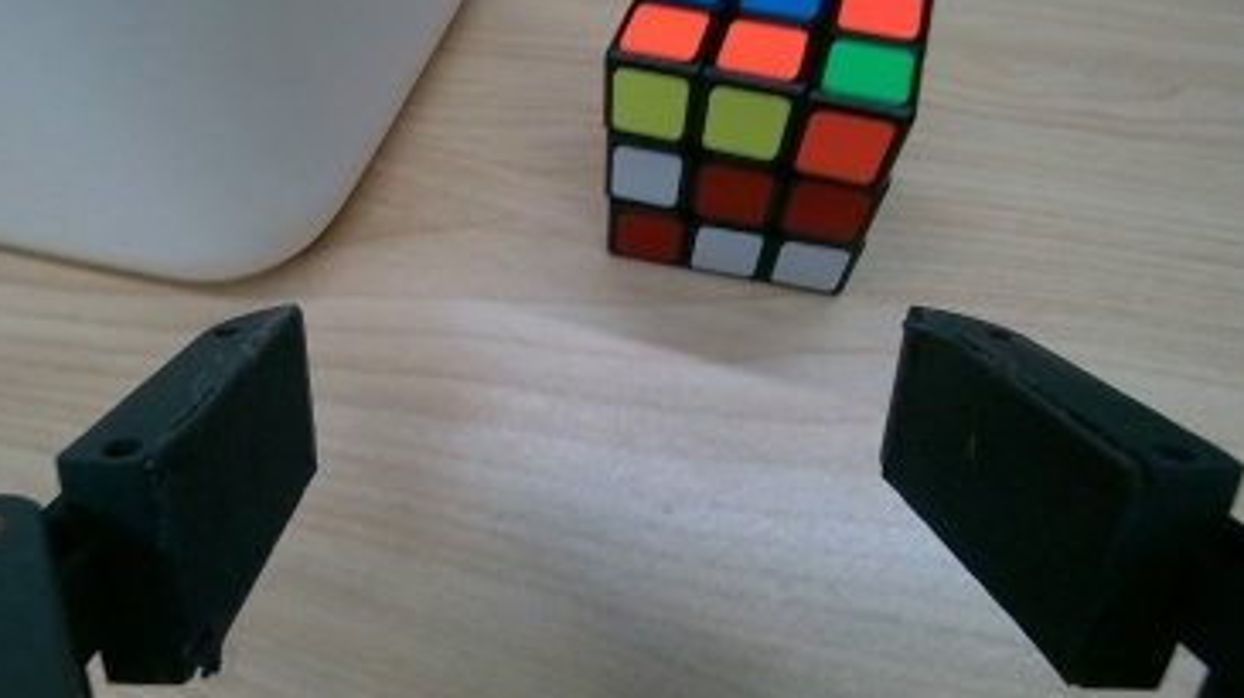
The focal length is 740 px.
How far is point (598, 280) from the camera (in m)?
0.18
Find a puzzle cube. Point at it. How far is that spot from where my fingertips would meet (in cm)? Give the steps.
Where the fingertips would meet: pixel (595, 366), depth ≈ 11.2 cm
Puzzle cube: pixel (765, 49), depth ≈ 13.6 cm
Ahead = object depth − fingertip depth = 13.6 − 11.2 = 2.4 cm
Right of the fingertips ≈ 3.3 cm
Down from the fingertips ≈ -5.7 cm
Total distance = √(ahead² + right² + down²) = √(2.4² + 3.3² + (-5.7)²) = 7.0 cm
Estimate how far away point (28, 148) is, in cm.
15.0
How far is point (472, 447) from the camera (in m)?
0.16
